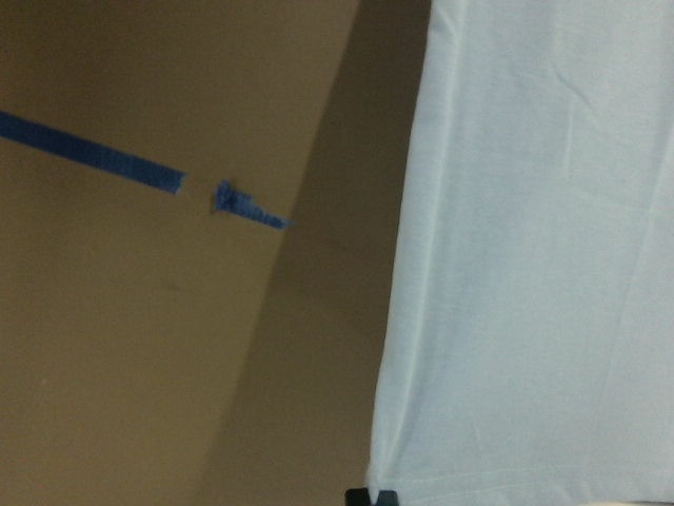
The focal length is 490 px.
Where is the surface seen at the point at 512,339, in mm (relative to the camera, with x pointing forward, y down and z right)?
(234, 40, 83)

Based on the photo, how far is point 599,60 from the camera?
221 mm

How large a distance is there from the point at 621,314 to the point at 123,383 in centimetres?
24.7

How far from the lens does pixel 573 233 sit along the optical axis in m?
0.238

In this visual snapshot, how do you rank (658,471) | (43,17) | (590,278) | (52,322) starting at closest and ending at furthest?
(43,17), (52,322), (590,278), (658,471)

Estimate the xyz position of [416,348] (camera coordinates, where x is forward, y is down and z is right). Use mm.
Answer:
(209, 39, 34)

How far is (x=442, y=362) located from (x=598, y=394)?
0.102m

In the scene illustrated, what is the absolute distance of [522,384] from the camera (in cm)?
23.9

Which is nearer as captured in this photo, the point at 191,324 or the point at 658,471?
the point at 191,324

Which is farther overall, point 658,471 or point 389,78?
point 658,471

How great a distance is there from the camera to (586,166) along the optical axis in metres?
0.233

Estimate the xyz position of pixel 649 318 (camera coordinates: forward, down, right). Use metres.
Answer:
(0.255, 0.033, 0.163)

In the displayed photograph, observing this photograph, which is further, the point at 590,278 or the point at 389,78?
the point at 590,278

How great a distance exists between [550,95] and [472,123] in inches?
1.64

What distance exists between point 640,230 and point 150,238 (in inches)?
9.26

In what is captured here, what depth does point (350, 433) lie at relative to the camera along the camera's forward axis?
24.0 cm

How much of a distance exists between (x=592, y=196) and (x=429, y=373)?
0.387 feet

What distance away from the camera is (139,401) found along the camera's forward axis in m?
0.223

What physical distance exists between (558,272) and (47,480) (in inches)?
10.22

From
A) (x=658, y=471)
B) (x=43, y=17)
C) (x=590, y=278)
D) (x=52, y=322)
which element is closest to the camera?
(x=43, y=17)

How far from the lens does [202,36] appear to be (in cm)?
19.7

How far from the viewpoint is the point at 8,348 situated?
212mm

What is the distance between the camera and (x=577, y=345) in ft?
0.813
